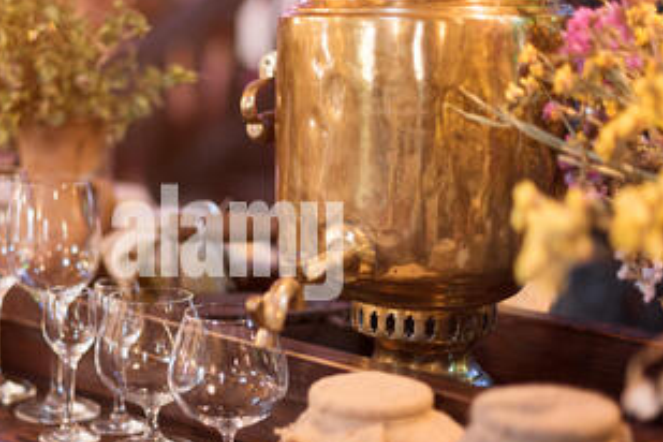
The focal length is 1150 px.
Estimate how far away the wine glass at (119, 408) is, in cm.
135.4
